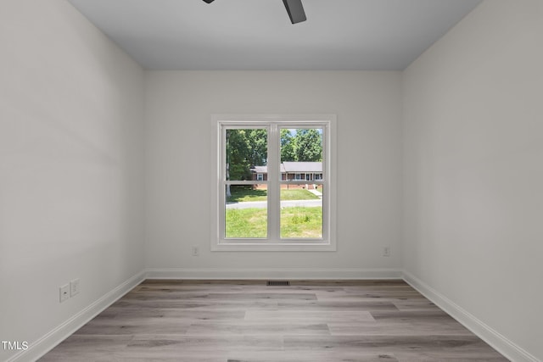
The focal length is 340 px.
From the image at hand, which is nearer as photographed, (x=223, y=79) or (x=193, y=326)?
(x=193, y=326)

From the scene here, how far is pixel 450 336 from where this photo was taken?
8.57 feet

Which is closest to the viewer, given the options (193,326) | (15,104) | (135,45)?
(15,104)

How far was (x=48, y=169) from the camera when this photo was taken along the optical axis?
2387mm

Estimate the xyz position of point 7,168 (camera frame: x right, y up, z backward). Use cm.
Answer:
(-157, 8, -202)

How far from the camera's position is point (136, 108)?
3.90 metres

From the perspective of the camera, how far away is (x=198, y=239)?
4141 mm

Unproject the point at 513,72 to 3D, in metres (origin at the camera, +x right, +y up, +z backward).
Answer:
(1.64, 0.73, -2.30)

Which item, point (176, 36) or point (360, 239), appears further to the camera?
point (360, 239)

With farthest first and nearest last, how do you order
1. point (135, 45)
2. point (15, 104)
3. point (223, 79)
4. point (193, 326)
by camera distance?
1. point (223, 79)
2. point (135, 45)
3. point (193, 326)
4. point (15, 104)

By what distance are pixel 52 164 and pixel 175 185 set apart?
177 centimetres

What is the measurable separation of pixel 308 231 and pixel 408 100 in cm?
197

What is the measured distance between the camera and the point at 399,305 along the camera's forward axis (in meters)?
3.27

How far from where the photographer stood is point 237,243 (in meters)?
4.22

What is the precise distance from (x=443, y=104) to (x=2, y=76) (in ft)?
11.2

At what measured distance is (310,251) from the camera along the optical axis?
13.6 ft

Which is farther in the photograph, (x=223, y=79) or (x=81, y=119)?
(x=223, y=79)

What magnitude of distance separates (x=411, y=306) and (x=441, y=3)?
2640 millimetres

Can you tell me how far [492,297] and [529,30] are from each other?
1858mm

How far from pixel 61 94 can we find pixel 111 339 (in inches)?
73.8

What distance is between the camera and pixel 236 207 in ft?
14.2

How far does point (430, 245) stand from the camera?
11.3ft

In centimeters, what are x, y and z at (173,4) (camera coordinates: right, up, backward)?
(-76, 137, -265)
